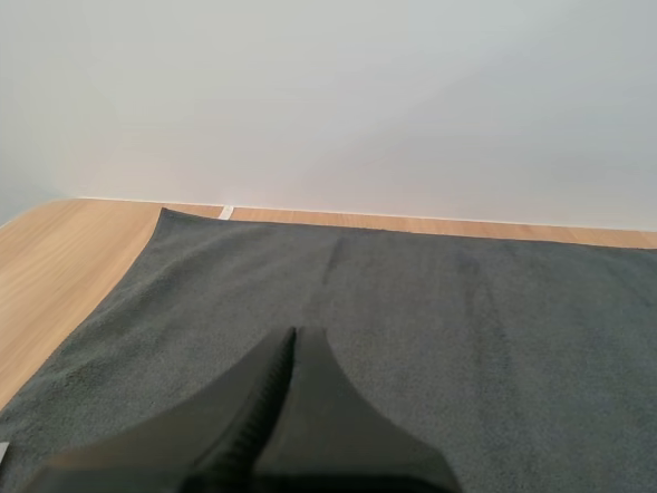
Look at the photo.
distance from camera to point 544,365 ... 299 millimetres.
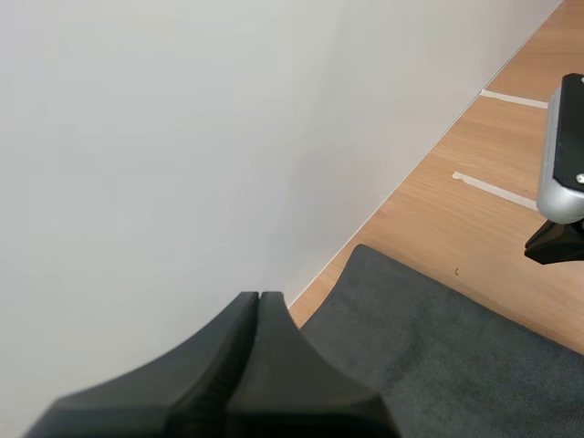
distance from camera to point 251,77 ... 312 millimetres.
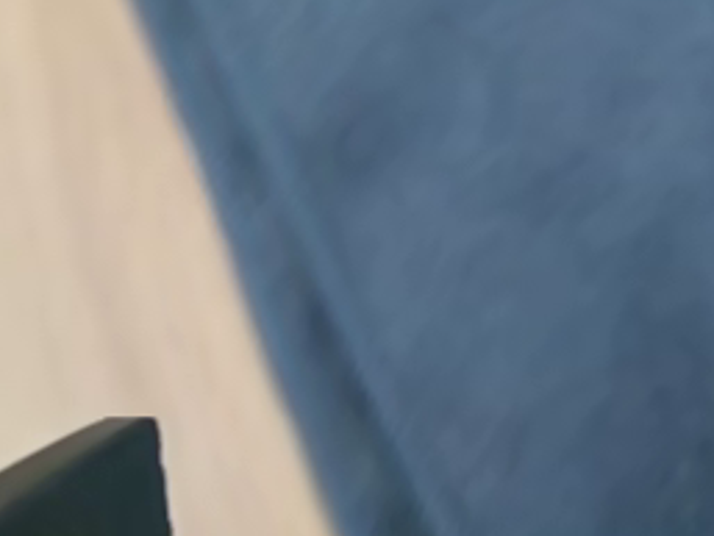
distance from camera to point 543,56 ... 226 millimetres.
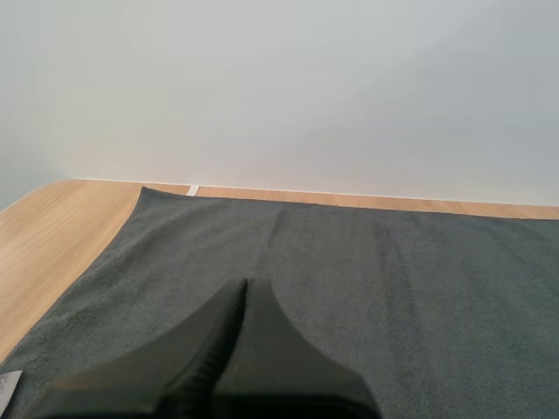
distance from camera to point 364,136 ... 449 millimetres.
